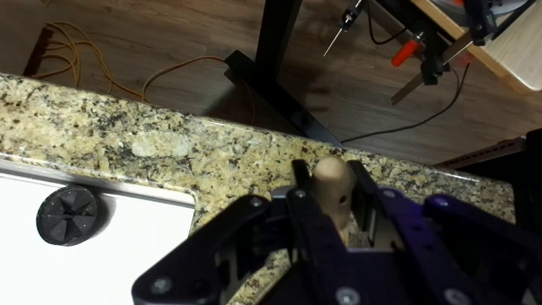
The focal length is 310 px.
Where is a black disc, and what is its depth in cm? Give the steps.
Location: (66, 215)
Edge pixels: (36, 217), (102, 214)
Span in pixels = √((102 - 36)² + (217 - 214)²) = 66 px
Real span ≈ 8.7 cm
Distance = focal length · real span / span in pixels = 310 · 8.7 / 66 = 40.9 cm
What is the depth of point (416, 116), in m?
1.408
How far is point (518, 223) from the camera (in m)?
0.394
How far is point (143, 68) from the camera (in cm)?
125.0
